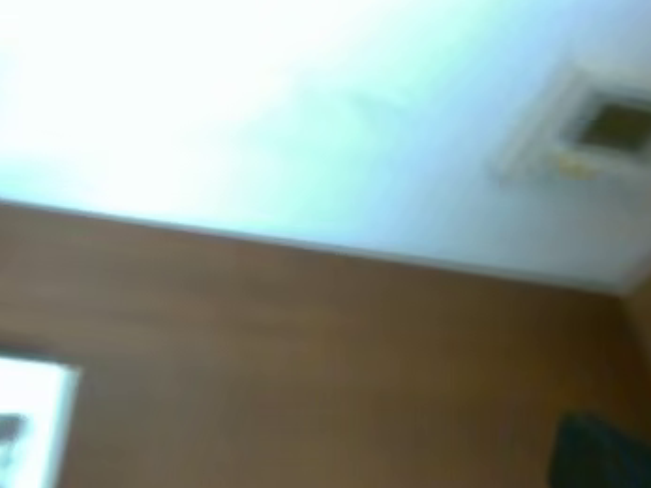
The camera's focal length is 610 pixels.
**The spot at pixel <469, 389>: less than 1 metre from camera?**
Yes

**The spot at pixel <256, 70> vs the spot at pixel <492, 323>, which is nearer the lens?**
The spot at pixel <256, 70>

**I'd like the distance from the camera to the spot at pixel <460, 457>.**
0.539 metres

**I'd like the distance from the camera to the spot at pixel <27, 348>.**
0.470 metres

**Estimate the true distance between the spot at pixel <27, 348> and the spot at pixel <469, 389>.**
0.391 metres

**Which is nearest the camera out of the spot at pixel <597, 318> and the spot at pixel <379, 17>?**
The spot at pixel <379, 17>

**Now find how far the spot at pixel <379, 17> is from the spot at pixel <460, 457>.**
0.364 metres

